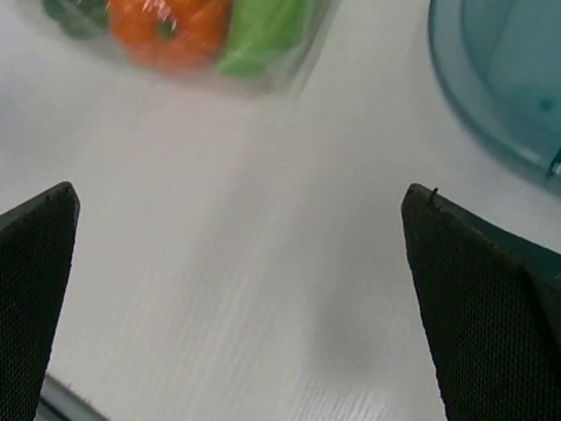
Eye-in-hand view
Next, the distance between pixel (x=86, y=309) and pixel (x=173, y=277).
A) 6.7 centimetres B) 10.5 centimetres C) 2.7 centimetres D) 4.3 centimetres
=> A
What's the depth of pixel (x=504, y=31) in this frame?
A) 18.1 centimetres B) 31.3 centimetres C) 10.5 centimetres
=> B
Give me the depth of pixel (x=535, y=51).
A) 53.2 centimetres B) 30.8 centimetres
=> B
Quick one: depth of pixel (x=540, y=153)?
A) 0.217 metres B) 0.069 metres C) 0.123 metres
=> A
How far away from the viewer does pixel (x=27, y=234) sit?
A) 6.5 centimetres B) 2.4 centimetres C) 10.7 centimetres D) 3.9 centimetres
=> C
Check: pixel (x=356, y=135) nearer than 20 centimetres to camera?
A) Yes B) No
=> B
